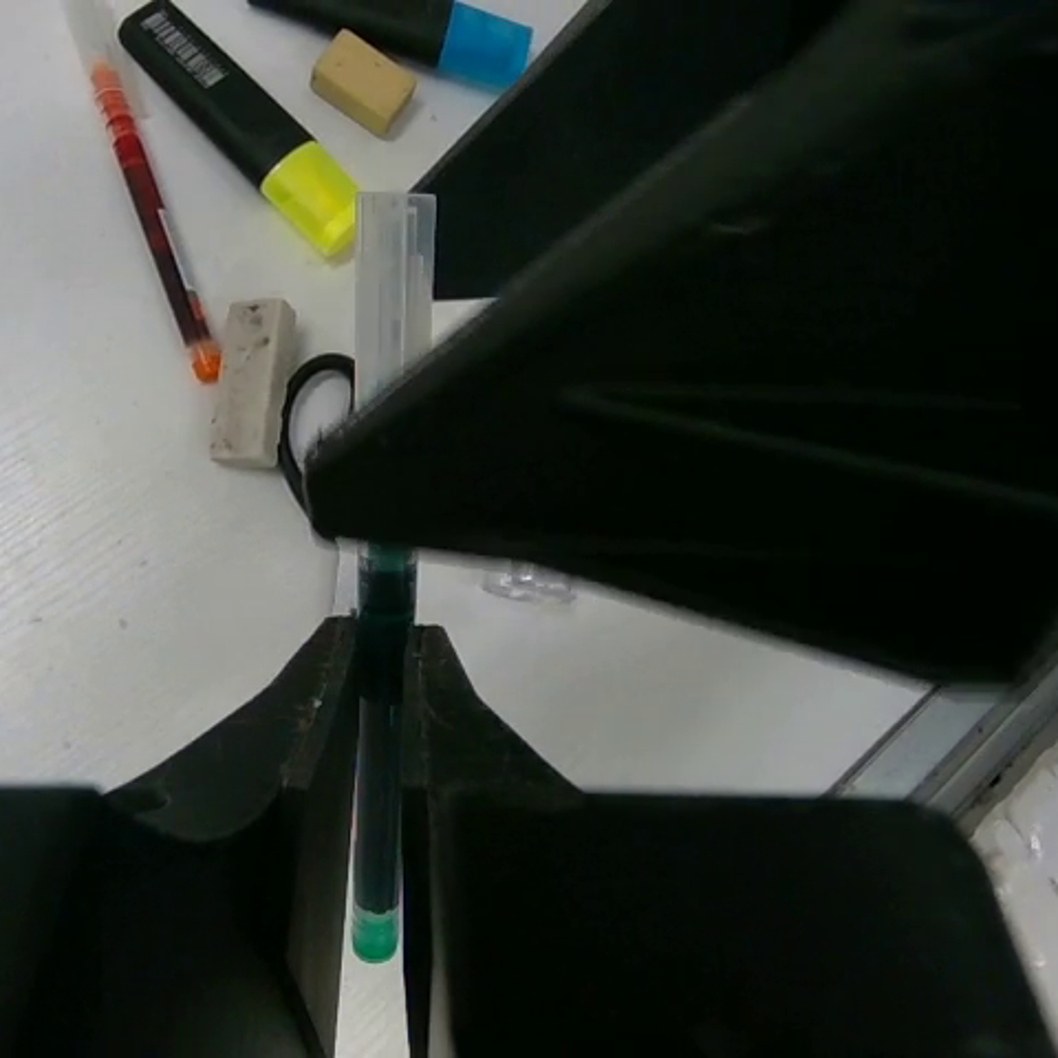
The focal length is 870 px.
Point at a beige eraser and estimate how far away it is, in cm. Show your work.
Location: (355, 76)
Opposite edges: (322, 55), (402, 109)
Size in pixels = √((402 − 322)² + (109 − 55)²) = 97 px
Real size ≈ 3.4 cm
Distance from the camera = focal length × real size / size in pixels = 870 × 3.4 / 97 = 30.5 cm
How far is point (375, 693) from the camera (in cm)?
14.2
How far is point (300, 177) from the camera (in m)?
0.288
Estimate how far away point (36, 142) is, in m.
0.284
